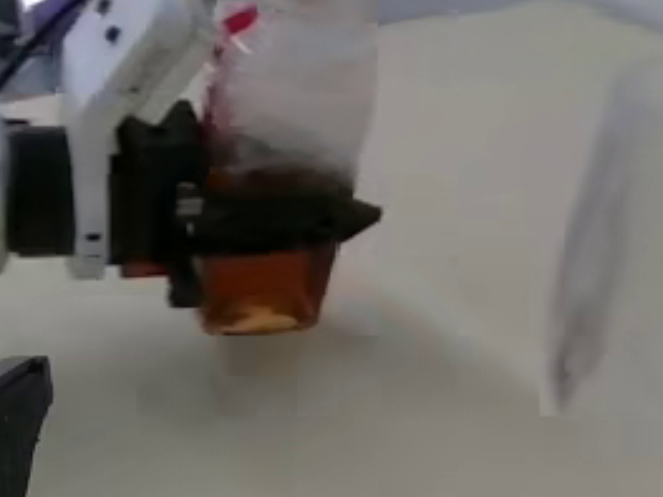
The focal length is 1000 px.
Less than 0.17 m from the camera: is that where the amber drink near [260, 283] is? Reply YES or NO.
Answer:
NO
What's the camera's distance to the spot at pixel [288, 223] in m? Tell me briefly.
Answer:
Maybe 0.382 m.
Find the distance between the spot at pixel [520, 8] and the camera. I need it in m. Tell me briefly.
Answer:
0.923 m or so.
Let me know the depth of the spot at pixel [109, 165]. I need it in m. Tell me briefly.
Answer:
0.356 m from the camera.
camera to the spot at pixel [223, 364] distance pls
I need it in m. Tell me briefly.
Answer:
Approximately 0.403 m.
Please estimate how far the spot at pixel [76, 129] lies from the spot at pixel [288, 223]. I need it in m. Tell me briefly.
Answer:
Roughly 0.088 m.
